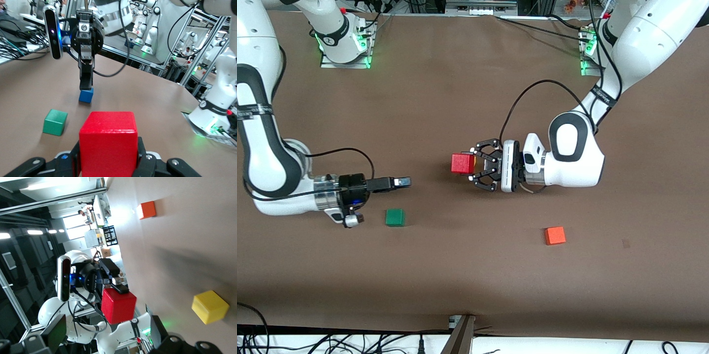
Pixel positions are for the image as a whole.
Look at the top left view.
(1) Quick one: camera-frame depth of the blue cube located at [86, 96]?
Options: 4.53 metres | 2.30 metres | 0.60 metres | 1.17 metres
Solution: 0.60 metres
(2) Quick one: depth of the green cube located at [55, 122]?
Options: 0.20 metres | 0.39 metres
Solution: 0.39 metres
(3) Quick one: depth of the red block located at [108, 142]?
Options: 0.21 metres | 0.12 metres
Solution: 0.12 metres
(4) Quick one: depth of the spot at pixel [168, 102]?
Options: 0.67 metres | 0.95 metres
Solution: 0.95 metres
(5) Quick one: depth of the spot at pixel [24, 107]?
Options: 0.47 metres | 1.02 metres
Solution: 0.47 metres
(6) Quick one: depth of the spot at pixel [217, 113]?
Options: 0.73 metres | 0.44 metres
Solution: 0.73 metres
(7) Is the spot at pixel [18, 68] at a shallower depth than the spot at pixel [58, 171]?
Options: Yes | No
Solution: No
